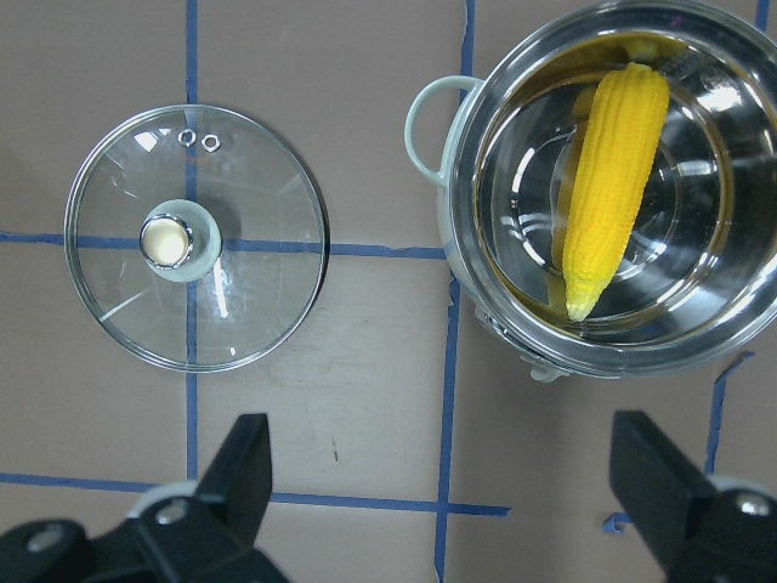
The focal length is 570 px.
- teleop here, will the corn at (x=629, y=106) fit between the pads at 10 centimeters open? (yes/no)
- Yes.
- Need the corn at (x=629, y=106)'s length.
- 19 centimeters.
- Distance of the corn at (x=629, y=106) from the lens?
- 40 centimeters.
